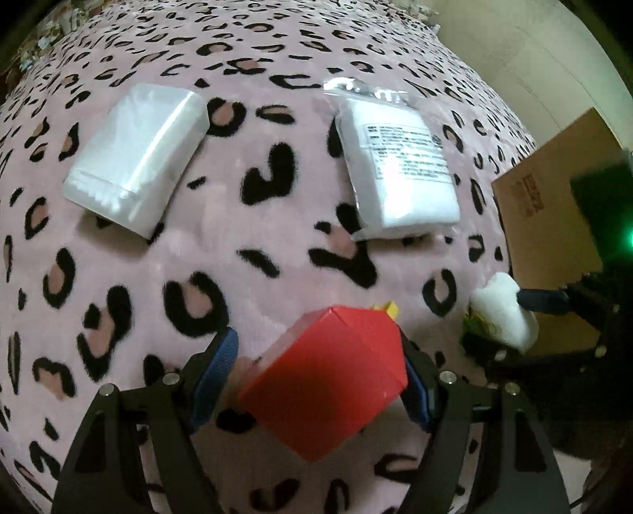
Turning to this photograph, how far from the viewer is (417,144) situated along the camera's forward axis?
0.126 metres

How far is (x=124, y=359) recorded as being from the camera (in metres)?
0.090

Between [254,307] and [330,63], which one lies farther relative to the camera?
[330,63]

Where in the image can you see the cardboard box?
(546, 222)

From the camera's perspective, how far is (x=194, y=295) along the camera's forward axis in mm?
110

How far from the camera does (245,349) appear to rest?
0.359 feet

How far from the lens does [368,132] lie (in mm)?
124

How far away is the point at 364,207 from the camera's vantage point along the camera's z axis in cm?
12.7

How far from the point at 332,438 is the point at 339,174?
0.140 meters

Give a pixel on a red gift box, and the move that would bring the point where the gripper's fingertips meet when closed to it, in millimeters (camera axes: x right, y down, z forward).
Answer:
(328, 384), offset (7, 7, -53)

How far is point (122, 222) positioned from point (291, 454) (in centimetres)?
14.0

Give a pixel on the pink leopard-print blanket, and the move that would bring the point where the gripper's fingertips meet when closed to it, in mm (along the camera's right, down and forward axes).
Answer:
(237, 245), offset (-36, -44, -10)

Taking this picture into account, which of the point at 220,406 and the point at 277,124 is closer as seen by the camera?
the point at 220,406

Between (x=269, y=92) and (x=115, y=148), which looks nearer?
(x=115, y=148)

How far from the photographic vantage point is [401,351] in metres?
0.087

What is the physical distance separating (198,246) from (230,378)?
0.224 feet

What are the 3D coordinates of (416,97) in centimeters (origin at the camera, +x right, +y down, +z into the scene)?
(11.4, -18.0, 19.8)

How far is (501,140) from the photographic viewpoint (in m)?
0.240

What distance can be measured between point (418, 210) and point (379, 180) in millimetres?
27

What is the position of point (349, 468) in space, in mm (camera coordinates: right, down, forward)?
(22, 115, 101)
